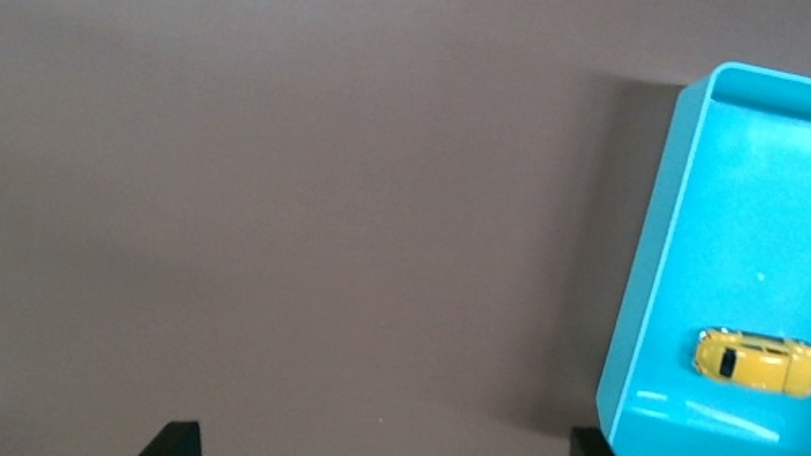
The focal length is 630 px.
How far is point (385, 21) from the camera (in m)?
0.549
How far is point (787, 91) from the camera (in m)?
0.468
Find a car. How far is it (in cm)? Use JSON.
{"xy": [758, 362], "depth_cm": 52.6}
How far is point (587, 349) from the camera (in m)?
0.573
